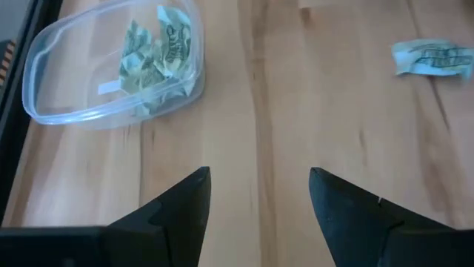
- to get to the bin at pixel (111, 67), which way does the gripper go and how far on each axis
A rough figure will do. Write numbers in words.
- left: fourteen centimetres, up: four centimetres, forward: fifteen centimetres
